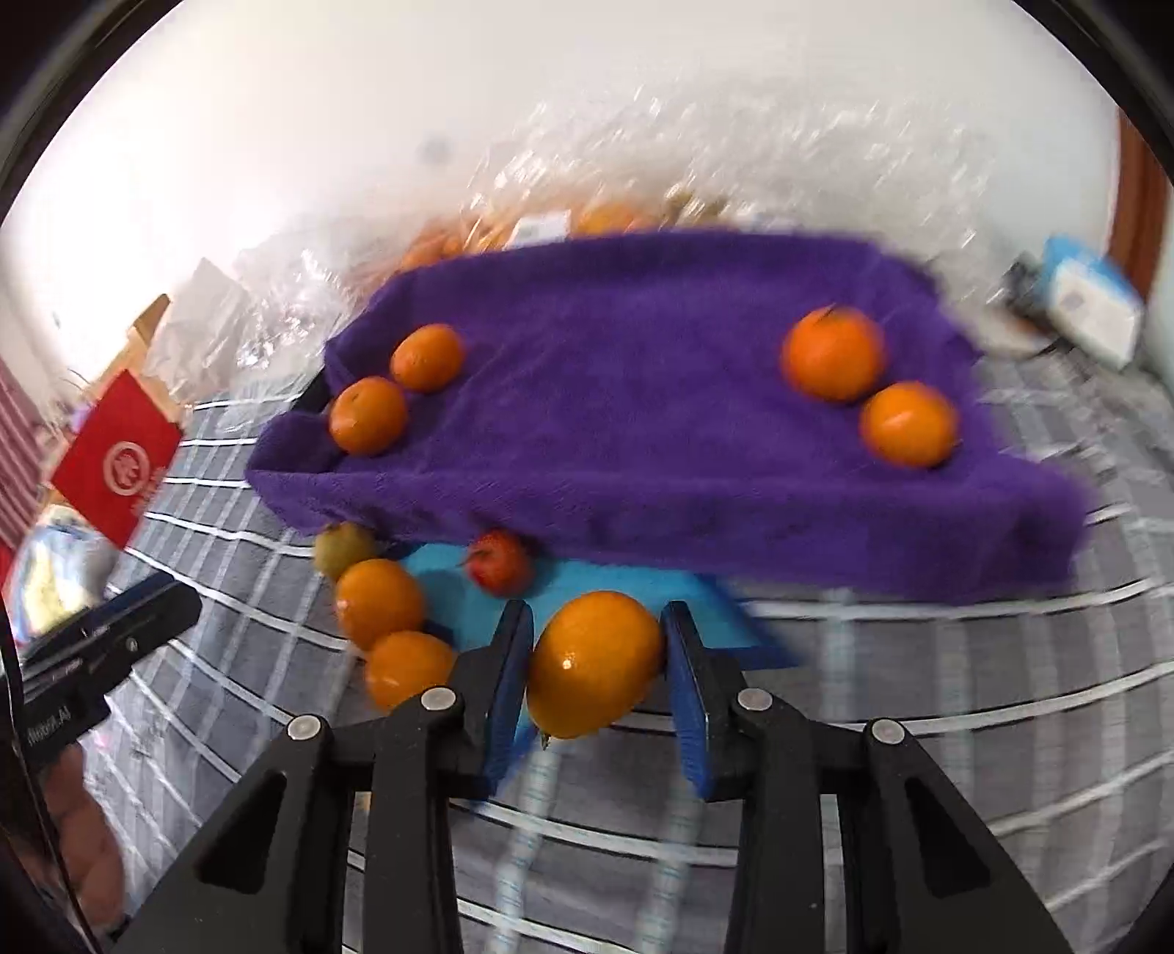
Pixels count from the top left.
What is the position of the red apple expressed in the camera frame? Axes: x right, y down, z forward. Answer in centimeters. -3.2, 2.2, 14.7
